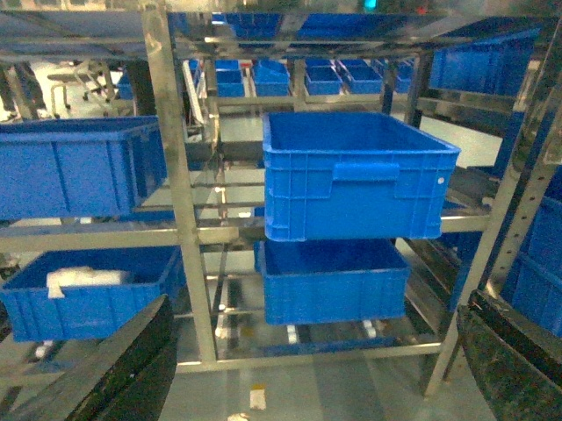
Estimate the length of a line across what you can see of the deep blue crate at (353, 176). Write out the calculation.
Physical span ≈ 30.7 cm
Edge pixels: (265, 176), (450, 176)
Apparent span = 450 − 265 = 185 px
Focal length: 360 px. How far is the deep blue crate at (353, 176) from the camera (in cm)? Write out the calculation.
Depth = focal length × physical span ÷ apparent span = 360 × 30.7 ÷ 185 = 59.7 cm
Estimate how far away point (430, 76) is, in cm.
137.9
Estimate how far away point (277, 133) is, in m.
0.945
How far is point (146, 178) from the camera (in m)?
0.829
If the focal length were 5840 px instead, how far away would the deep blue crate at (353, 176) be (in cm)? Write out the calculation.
Depth = focal length × physical span ÷ apparent span = 5840 × 30.7 ÷ 185 = 969.1 cm
